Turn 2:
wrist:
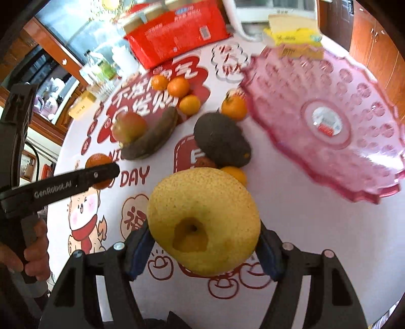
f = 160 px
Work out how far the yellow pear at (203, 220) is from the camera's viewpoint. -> 74 mm
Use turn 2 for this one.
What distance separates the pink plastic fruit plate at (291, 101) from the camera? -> 195 mm
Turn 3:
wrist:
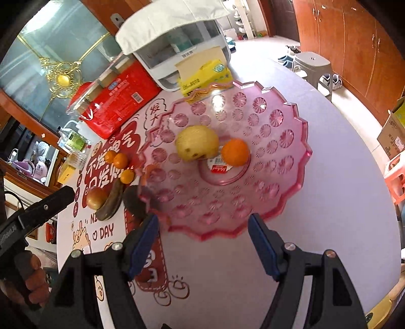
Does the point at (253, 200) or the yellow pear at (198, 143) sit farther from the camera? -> The yellow pear at (198, 143)
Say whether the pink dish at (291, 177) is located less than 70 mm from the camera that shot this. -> No
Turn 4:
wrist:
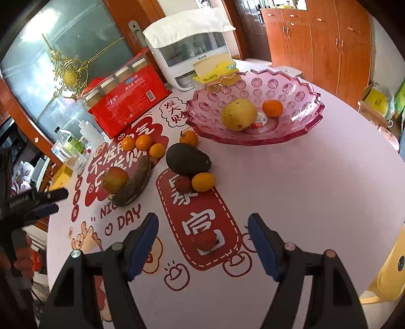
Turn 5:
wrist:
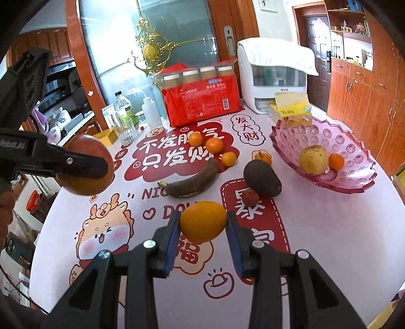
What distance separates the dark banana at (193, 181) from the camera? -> 305 mm
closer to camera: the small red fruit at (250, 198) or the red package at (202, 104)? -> The small red fruit
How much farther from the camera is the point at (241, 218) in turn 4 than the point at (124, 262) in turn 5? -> 151 mm
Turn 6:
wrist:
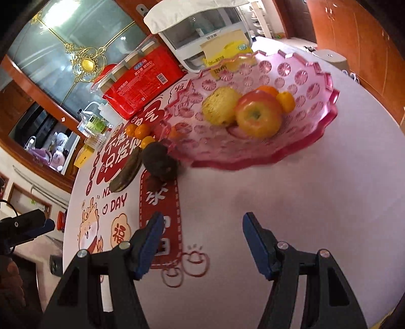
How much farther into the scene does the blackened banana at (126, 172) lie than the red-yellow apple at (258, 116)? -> 143 mm
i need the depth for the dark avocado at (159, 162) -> 241 mm
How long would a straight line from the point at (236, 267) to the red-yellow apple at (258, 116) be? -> 186 mm
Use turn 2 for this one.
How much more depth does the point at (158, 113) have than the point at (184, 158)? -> 58 mm
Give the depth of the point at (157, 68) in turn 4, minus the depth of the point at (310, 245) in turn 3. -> 348 mm
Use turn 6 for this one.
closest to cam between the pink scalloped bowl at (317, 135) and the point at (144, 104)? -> The pink scalloped bowl at (317, 135)
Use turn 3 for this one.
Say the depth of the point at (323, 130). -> 215 mm
